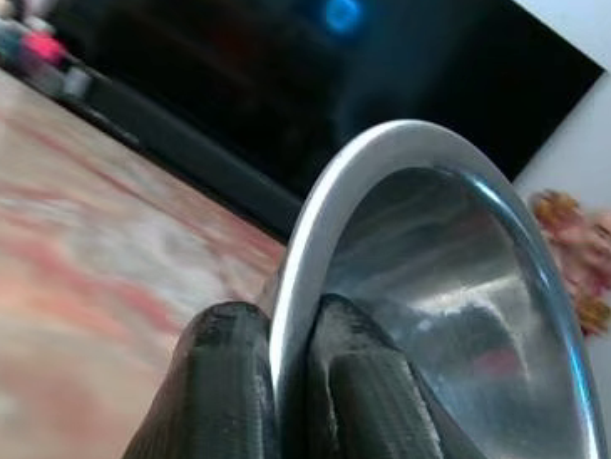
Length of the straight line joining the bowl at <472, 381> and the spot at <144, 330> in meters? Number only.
0.274

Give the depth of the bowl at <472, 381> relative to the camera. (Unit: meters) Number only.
0.163

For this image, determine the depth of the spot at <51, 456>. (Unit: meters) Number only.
0.265

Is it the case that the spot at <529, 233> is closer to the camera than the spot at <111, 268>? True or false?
True.

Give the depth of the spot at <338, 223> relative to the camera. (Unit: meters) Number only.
0.099

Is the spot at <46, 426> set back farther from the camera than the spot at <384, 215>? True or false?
True.

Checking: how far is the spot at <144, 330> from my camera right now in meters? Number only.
0.400

